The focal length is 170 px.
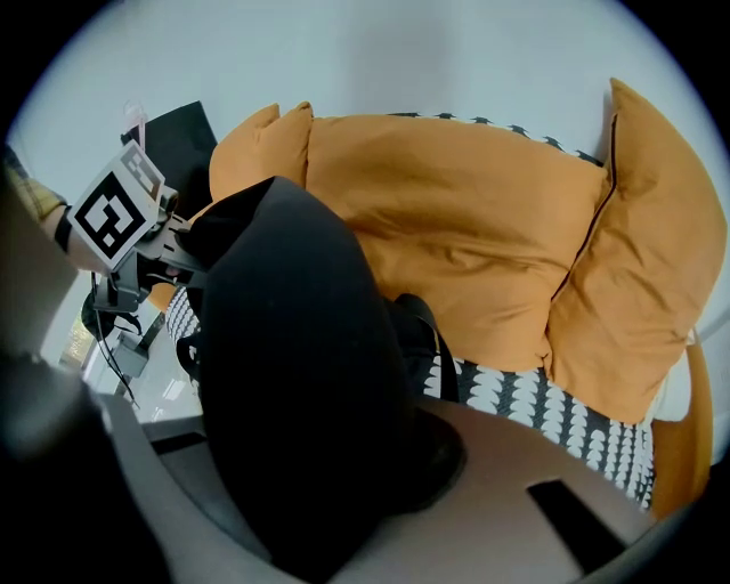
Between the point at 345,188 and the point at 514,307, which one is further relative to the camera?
the point at 345,188

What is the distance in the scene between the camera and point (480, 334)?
0.619 ft

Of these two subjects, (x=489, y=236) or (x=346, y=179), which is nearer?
(x=489, y=236)

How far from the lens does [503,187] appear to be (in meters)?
0.144

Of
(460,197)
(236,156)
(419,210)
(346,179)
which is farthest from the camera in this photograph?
(236,156)

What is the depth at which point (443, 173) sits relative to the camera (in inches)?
6.57

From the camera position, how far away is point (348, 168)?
0.729ft

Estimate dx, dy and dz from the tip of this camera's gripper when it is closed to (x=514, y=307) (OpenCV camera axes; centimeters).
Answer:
(19.2, -3.9, 6.7)

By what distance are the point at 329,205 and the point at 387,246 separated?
125 mm

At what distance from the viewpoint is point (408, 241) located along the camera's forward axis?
22.5cm

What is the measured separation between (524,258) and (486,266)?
0.051m

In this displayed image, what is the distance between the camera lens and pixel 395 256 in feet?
0.765

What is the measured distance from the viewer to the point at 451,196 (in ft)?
0.566

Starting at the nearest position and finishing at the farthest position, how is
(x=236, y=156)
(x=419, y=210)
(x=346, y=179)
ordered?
(x=419, y=210), (x=346, y=179), (x=236, y=156)

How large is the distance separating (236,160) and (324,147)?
339 millimetres

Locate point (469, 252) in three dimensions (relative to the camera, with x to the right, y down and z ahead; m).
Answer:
(0.130, -0.054, 0.192)

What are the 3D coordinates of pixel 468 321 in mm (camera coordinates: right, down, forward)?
(127, 31, 192)

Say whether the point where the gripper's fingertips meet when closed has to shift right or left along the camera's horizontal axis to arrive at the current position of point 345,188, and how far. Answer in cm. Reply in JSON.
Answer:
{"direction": "left", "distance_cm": 2.3}

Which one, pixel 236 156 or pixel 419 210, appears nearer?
pixel 419 210

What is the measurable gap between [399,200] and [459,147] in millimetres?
99

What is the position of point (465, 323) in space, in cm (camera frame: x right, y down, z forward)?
(12.4, 3.4, 19.3)

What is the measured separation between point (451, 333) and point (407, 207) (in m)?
0.169

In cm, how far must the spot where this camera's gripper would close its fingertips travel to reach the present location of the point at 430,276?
15.7

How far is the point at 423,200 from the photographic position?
0.188 m

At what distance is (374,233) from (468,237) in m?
0.127

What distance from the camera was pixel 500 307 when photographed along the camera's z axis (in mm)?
178
